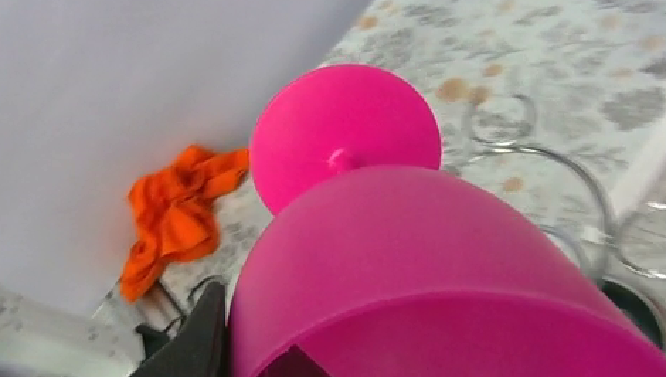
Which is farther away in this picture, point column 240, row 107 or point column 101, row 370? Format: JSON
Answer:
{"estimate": "point column 240, row 107"}
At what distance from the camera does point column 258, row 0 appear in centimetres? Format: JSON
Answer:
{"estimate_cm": 93.2}
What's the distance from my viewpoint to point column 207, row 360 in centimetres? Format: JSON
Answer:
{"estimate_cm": 8.8}
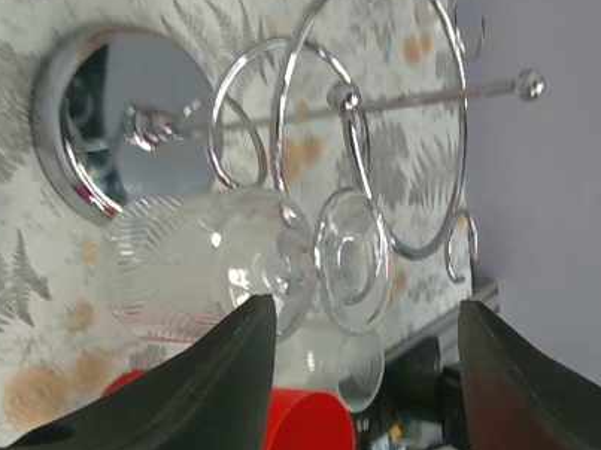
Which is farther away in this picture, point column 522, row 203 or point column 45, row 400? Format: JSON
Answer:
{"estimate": "point column 522, row 203"}
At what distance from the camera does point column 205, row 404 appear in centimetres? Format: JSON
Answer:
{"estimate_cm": 8.8}
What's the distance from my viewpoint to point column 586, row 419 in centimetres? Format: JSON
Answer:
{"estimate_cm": 7.4}
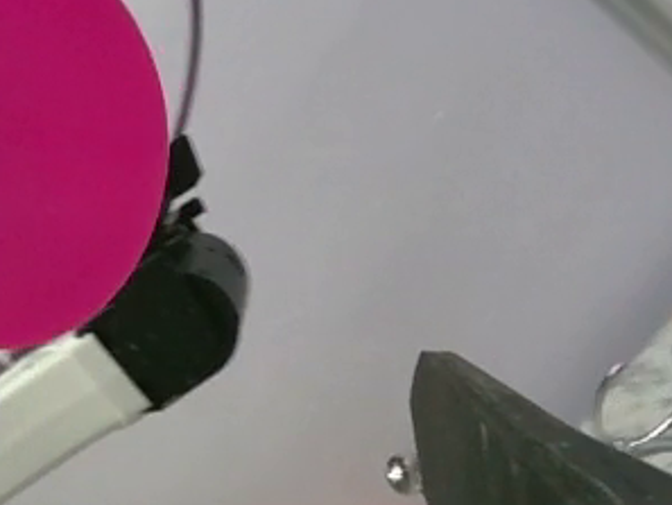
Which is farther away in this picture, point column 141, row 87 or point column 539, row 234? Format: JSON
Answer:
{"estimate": "point column 539, row 234"}
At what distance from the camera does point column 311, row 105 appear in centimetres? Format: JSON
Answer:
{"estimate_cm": 91.0}
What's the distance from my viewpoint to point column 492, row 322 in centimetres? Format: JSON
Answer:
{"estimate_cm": 94.8}
